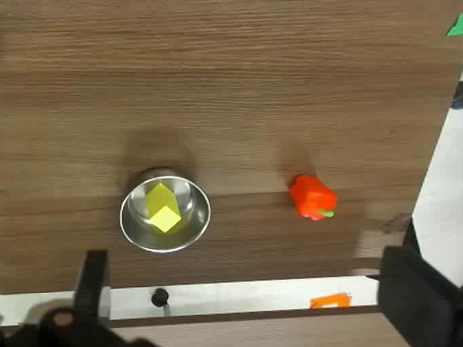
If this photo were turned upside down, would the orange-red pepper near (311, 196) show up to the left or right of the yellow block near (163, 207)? left
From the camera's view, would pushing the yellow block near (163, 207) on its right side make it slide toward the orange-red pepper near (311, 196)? no
